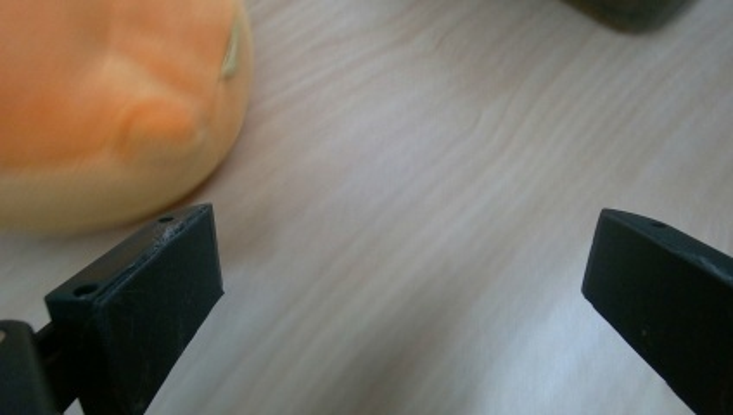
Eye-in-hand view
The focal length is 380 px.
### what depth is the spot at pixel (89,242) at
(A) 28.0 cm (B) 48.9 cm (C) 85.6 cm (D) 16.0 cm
D

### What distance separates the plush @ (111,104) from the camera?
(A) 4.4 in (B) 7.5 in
A

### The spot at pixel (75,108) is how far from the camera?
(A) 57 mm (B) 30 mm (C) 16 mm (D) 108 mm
D

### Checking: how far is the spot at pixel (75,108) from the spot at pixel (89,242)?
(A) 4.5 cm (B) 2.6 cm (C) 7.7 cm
C

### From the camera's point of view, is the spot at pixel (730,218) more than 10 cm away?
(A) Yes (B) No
A

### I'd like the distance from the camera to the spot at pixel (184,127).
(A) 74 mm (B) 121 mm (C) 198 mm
B

